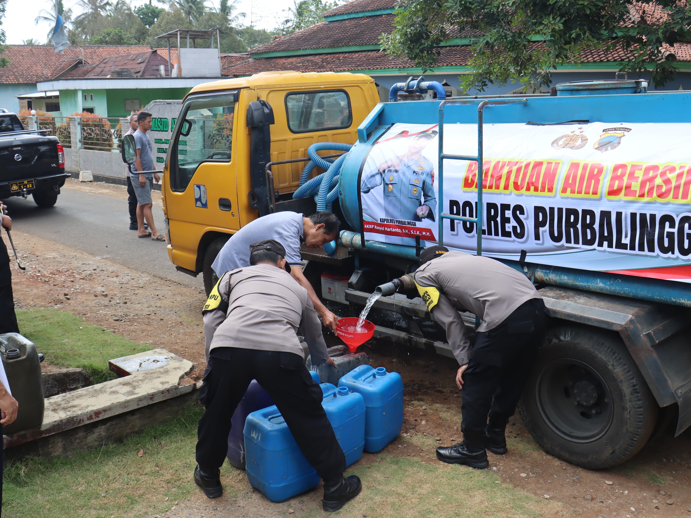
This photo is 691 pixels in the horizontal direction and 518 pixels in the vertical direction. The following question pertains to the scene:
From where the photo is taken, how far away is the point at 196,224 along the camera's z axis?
21.3 ft

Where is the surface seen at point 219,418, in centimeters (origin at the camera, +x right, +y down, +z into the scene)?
(-67, 85, 352)

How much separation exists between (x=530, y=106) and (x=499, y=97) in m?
0.36

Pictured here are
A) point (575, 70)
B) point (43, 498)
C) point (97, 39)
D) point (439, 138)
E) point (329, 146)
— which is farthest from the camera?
point (97, 39)

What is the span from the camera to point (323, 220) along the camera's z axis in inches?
186

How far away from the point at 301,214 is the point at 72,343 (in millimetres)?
2484

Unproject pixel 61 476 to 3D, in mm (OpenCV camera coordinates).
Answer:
(-1670, 1282, 3845)

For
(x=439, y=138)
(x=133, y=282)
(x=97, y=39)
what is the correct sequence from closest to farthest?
(x=439, y=138)
(x=133, y=282)
(x=97, y=39)

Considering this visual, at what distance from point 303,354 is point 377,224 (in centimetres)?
186

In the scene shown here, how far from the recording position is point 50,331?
606 centimetres

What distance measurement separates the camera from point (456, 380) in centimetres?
422

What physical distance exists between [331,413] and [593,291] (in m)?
1.73

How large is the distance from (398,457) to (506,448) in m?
0.69

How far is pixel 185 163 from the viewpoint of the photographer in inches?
259

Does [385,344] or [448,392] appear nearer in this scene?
[448,392]

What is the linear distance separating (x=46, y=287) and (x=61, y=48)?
38.2m

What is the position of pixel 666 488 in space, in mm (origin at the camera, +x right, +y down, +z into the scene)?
(1802, 1288, 3838)

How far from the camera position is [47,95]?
35.8 metres

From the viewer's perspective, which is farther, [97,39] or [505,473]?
[97,39]

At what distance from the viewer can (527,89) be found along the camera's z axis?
10.9m

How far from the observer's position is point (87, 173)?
60.1 ft

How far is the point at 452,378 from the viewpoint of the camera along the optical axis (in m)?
5.43

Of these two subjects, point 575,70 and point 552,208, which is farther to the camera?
point 575,70
